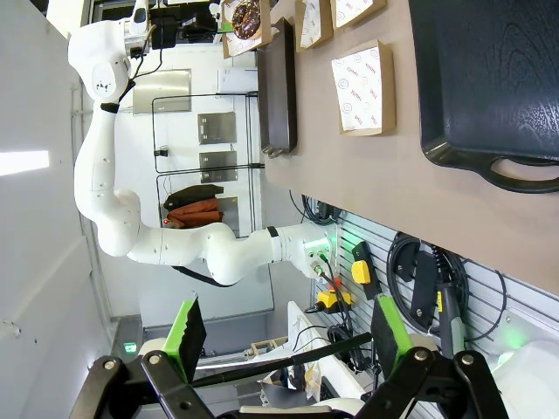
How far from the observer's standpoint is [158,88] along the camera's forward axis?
3709mm

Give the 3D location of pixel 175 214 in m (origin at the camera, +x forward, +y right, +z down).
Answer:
(3.836, -1.321, -0.037)

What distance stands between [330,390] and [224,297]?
365.3 centimetres

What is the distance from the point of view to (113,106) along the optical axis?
0.567m

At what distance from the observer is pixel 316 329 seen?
1072mm

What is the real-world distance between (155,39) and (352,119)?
41.3cm

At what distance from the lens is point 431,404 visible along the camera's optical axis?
1.875 ft

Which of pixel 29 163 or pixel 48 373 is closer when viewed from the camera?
pixel 48 373

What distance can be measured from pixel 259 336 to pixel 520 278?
4801 mm

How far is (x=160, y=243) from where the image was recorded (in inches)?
30.80

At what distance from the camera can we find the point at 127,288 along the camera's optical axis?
4068mm

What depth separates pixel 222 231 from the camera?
0.931 m

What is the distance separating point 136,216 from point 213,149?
3506mm

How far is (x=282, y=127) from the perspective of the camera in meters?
0.901

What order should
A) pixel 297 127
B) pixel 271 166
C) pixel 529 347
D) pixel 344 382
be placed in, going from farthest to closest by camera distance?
pixel 271 166, pixel 344 382, pixel 297 127, pixel 529 347

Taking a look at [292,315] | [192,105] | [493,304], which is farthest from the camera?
[192,105]

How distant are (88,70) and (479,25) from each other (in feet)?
2.115

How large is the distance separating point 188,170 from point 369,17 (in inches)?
151.18

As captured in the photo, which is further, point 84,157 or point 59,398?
point 59,398

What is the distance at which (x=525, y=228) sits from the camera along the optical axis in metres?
0.255

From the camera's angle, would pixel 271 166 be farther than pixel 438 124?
Yes

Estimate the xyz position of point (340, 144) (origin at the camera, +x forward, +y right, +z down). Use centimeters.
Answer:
(60.9, 11.9, -14.4)

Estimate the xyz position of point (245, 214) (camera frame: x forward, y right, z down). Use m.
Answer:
(4.345, -0.474, -0.041)
